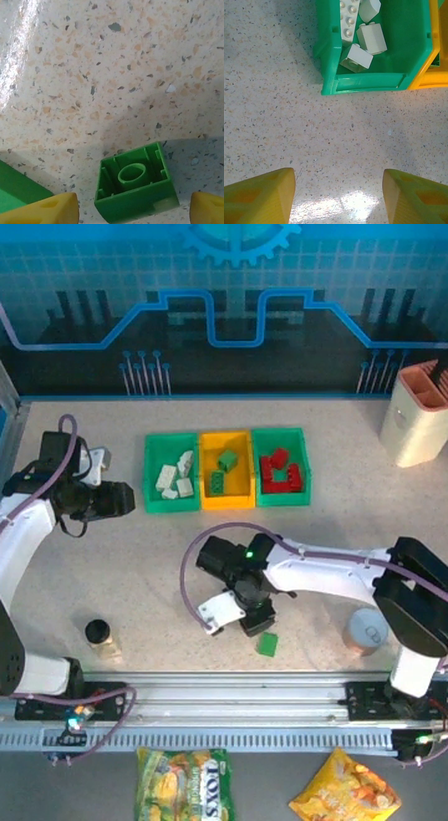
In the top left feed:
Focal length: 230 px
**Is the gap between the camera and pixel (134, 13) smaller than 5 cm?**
no

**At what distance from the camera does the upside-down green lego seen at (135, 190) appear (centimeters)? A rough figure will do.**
Close to 9 cm.

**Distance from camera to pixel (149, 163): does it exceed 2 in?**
yes

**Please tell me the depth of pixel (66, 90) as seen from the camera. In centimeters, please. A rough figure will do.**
That's 11 cm.

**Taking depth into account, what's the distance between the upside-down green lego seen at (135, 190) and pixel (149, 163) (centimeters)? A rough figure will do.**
I'd say 2 cm.

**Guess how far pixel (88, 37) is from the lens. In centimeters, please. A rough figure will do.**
It's roughly 10 cm from the lens.

